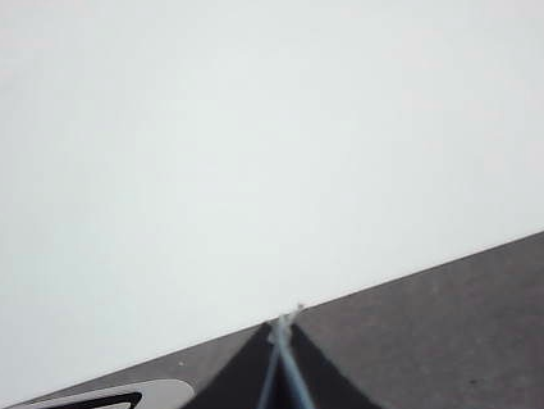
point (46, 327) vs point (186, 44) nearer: point (186, 44)
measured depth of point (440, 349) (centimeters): 62.6
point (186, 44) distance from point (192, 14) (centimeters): 3.7
